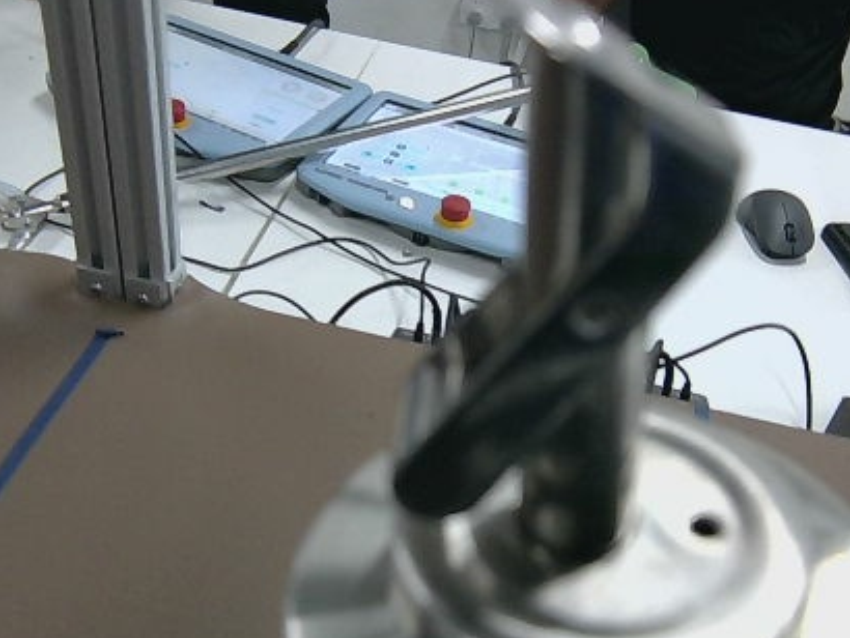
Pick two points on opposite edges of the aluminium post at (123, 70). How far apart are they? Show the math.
Actual span ≈ 6.5 cm
Edges: (52, 76), (164, 68)
Span in pixels = √((164 - 52)² + (76 - 68)²) = 112 px
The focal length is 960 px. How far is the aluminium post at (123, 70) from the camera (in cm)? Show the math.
Distance from the camera = focal length · actual span / span in pixels = 960 · 6.5 / 112 = 55.7 cm
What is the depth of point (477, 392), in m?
0.144
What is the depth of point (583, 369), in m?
0.138
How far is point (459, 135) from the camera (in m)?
1.048
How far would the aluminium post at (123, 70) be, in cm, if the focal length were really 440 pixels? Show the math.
Distance from the camera = focal length · actual span / span in pixels = 440 · 6.5 / 112 = 25.5 cm
